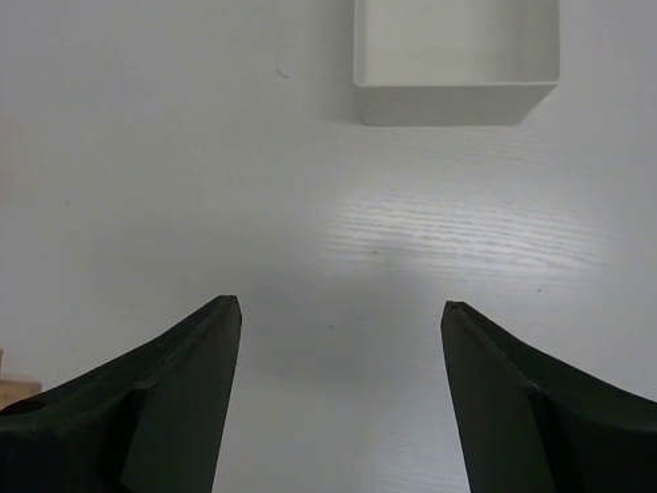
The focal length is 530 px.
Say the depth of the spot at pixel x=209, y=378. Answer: 12.1 centimeters
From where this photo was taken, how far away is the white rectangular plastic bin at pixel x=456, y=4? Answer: 39.1 centimeters
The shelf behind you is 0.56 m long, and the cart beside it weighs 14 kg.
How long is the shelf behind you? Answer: 0.56 m
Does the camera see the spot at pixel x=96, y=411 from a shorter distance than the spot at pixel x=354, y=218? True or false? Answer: True
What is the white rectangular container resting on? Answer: a pale tabletop
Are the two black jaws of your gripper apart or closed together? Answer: apart, not closed
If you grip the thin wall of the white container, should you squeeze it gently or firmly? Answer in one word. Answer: Gently
